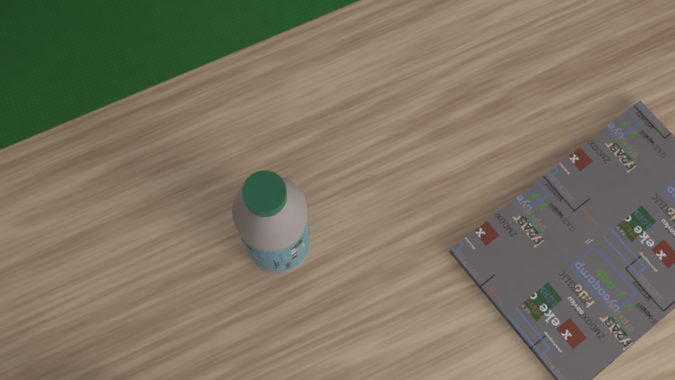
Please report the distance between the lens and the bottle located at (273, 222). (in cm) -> ~56.2cm
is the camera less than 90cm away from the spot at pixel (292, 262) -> yes
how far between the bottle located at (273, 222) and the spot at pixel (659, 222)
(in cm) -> ~35.4cm
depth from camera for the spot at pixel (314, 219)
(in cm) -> ~70.5cm
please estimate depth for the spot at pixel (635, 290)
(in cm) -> ~68.0cm
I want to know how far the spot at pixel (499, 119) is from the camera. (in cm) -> ~73.3cm
